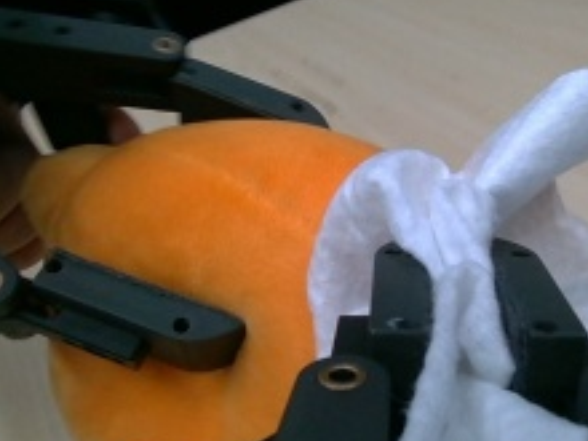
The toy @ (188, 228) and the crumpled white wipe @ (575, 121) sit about 3.1in from each other.
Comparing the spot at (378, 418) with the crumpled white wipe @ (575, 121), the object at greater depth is the crumpled white wipe @ (575, 121).
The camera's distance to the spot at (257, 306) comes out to 4.3in.
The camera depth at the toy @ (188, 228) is 4.8in.
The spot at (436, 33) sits 17.1in from the camera.
